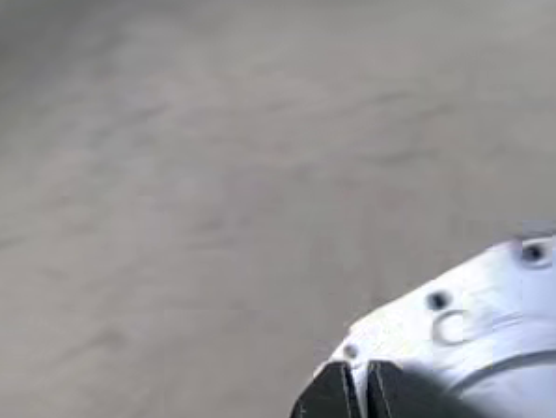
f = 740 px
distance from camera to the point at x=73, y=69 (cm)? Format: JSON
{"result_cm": 23.5}
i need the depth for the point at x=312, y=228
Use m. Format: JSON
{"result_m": 0.175}
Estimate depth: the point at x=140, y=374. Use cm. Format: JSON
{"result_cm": 16.7}
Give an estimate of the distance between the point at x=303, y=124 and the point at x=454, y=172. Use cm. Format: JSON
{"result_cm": 4.3}
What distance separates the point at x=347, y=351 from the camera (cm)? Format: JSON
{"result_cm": 10.6}
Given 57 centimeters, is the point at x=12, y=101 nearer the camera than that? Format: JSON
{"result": true}
